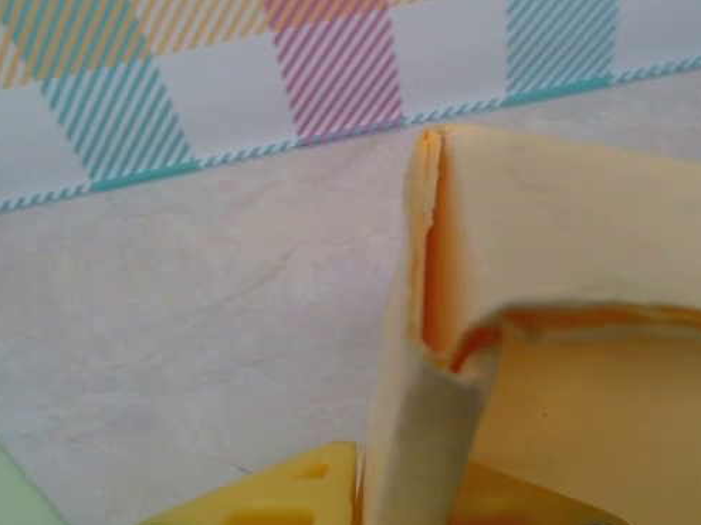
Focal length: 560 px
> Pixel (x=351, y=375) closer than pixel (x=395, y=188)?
Yes
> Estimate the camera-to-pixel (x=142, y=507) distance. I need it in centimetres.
Approx. 23.2 cm
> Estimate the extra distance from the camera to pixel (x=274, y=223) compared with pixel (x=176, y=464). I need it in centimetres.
Approx. 11.8 cm
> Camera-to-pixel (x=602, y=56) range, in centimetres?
Approx. 44.0 cm
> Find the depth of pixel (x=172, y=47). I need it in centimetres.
Approx. 40.3 cm
